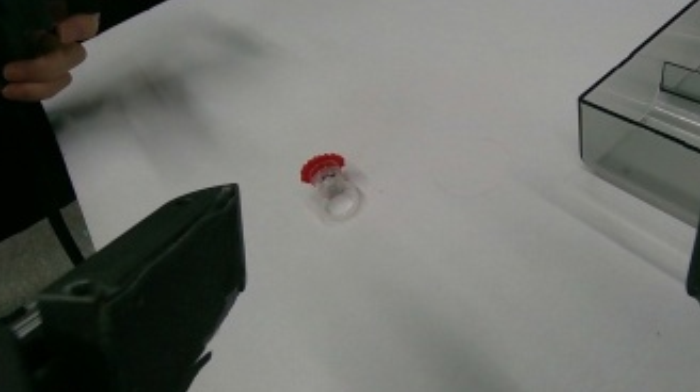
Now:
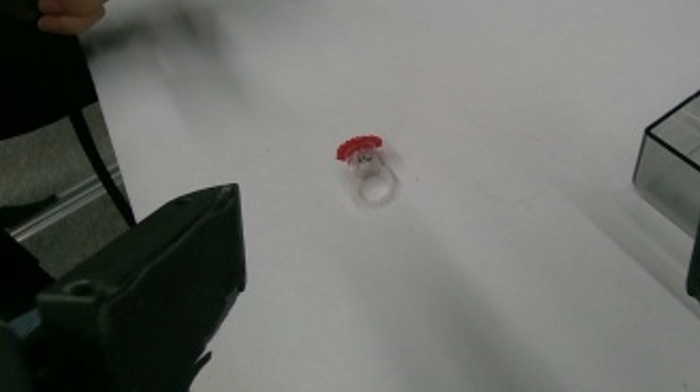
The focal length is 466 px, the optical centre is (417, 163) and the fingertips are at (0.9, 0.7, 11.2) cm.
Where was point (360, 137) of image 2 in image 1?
[322, 155]
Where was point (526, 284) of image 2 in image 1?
[493, 269]
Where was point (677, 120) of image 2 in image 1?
[611, 89]
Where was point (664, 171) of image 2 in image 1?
[609, 140]
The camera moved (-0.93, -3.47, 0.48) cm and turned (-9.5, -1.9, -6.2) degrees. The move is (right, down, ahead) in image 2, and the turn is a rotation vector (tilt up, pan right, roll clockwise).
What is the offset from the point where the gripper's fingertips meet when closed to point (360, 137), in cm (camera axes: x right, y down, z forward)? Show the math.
Same point in image 1: (322, 155)
Lens distortion: small
With the camera's turn undone = (322, 155) rotated by (9.5, 1.9, 6.2) degrees = (342, 68)
Shift in y = 68 - 137 = -69 px
Pixels from centre = 68 - 163 = -95 px
Depth = (focal length * move down - pixels from centre * move ahead) / shift = (466 * (-3.47) - (-95) * 0.48) / (-69) = (-1617.02 - (-45.6)) / (-69) = -1571.42 / (-69) = 22.8 cm
Right of the camera = (x - centre x) * depth / focal length = (360 - 417) * 22.8 / 466 = -2.8 cm
Down from the camera = (y - centre y) * depth / focal length = (137 - 163) * 22.8 / 466 = -1.3 cm
Offset = (right, down, depth) - fingertips = (-2.8, -1.3, 22.8) - (0.9, 0.7, 11.2) = (-3.7, -2.0, 11.6) cm
If I closed now, would that point be between the fingertips? no
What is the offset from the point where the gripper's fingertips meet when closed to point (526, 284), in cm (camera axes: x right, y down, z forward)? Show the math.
Same point in image 1: (493, 269)
Lens distortion: small
With the camera's turn undone = (493, 269) rotated by (9.5, 1.9, 6.2) degrees = (499, 199)
Shift in y = 199 - 284 = -85 px
Pixels from centre = 199 - 163 = 36 px
Depth = (focal length * move down - pixels from centre * move ahead) / shift = (466 * (-3.47) - 36 * 0.48) / (-85) = (-1617.02 - 17.28) / (-85) = -1634.3 / (-85) = 19.2 cm
Right of the camera = (x - centre x) * depth / focal length = (526 - 417) * 19.2 / 466 = 4.5 cm
Down from the camera = (y - centre y) * depth / focal length = (284 - 163) * 19.2 / 466 = 5.0 cm
Offset = (right, down, depth) - fingertips = (4.5, 5.0, 19.2) - (0.9, 0.7, 11.2) = (3.6, 4.3, 8.0) cm
If I closed now, would that point be between the fingertips? no
